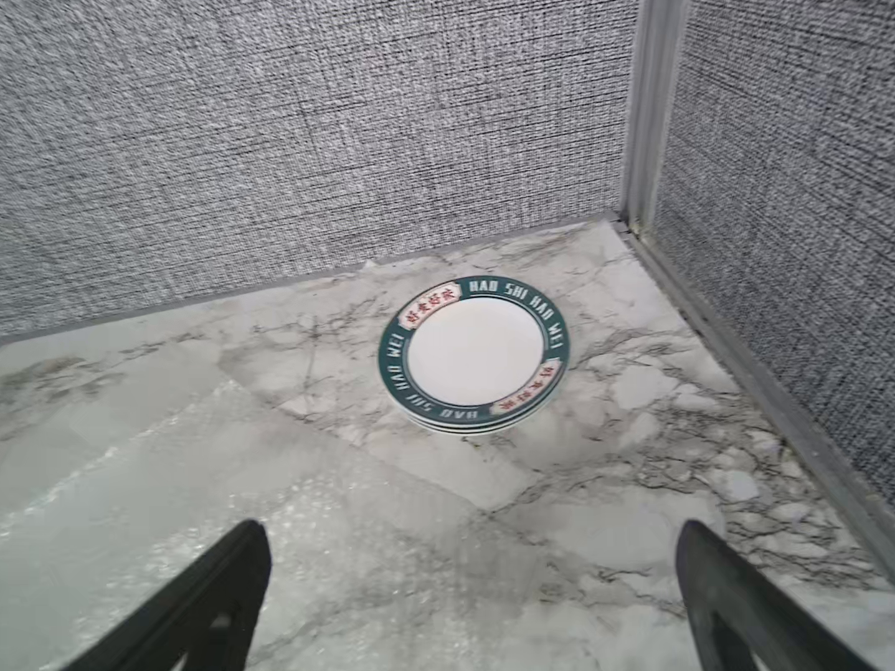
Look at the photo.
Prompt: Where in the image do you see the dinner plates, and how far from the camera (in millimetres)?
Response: <476, 351>, 423 millimetres

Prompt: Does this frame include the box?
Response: Nope

